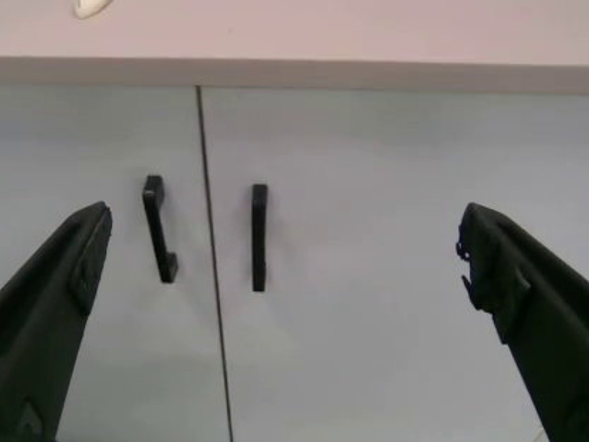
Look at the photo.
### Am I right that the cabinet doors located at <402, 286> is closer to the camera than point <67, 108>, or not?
No.

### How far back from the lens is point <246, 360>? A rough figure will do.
It's 0.52 m away.

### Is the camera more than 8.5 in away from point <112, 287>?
Yes.

